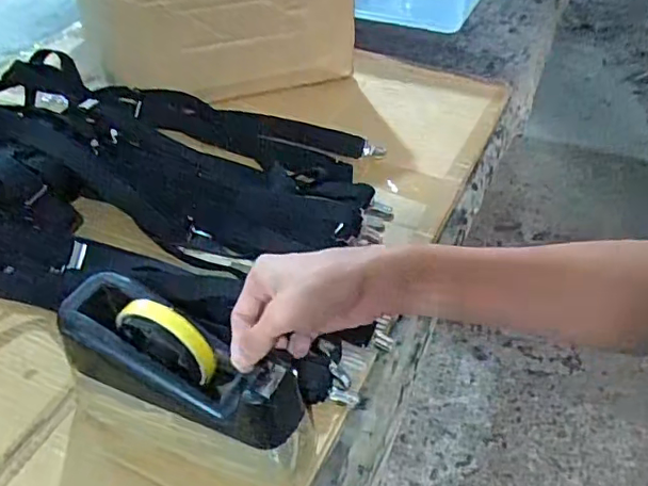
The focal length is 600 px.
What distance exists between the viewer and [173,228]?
65.0 centimetres

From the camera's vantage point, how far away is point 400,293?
399 mm

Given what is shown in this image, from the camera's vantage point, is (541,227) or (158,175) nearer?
(158,175)

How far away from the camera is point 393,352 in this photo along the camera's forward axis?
565mm

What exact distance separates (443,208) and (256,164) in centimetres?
23.6

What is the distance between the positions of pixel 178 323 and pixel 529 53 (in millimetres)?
839

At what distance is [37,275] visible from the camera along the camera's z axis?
0.60m

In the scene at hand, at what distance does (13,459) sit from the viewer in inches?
18.89

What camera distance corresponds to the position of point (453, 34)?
3.559 ft

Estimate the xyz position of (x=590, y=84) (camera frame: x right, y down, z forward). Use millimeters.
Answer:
(1104, -655, 2499)

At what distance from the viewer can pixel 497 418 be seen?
1379 mm

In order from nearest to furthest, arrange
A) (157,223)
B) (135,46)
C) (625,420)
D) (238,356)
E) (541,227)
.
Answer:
(238,356) → (157,223) → (135,46) → (625,420) → (541,227)

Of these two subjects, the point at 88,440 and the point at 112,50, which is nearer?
the point at 88,440

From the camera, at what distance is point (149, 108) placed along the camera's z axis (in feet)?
2.55

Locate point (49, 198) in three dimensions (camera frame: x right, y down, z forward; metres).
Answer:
(-0.290, -0.047, 0.638)

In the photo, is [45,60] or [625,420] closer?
[45,60]

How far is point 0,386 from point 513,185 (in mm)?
1711

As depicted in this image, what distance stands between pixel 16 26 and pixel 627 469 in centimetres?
151.1

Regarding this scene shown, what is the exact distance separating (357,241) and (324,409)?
0.20m

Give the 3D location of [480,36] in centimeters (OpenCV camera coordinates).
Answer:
(27.4, -36.2, 105.9)

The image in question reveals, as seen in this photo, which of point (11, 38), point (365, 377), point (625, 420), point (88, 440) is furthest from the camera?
point (625, 420)

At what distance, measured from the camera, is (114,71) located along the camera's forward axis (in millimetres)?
799

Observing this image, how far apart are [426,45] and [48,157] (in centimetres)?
70.5
